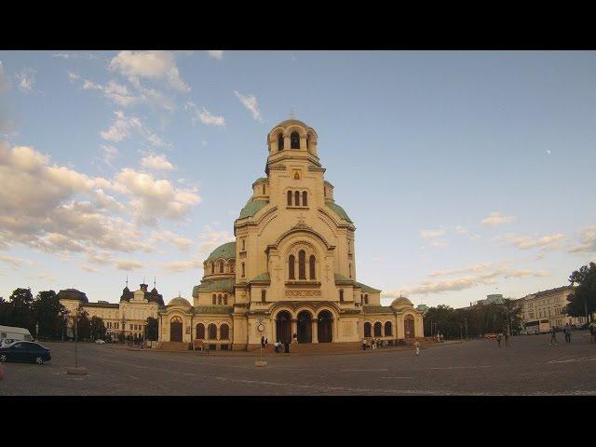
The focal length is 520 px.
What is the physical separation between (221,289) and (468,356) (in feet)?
130

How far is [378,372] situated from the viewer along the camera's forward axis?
919 inches

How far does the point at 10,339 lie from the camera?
123ft

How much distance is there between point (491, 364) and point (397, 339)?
135 feet

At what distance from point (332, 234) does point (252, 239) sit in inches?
385

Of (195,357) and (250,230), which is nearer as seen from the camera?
(195,357)

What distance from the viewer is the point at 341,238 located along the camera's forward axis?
64562 mm

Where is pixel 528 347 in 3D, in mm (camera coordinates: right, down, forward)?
(18237, 9837, 41500)

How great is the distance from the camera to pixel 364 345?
55.8 m

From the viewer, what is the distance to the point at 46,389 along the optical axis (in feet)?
55.0

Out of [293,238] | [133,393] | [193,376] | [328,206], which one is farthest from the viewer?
[328,206]

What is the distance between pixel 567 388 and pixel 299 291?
1727 inches

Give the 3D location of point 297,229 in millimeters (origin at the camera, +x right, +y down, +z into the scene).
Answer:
(-52, 670, 58062)

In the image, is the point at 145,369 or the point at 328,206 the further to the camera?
the point at 328,206

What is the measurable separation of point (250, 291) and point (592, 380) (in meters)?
44.0

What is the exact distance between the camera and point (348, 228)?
71000 mm

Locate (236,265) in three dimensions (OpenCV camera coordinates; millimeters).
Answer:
(-7660, 5241, 64875)

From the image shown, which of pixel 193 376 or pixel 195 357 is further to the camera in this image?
pixel 195 357

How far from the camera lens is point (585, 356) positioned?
1069 inches

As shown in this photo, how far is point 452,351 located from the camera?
4372 cm

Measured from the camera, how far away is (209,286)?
225ft

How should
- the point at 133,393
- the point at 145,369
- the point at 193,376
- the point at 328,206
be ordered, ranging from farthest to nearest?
the point at 328,206
the point at 145,369
the point at 193,376
the point at 133,393

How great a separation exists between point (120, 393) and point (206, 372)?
9.27 metres
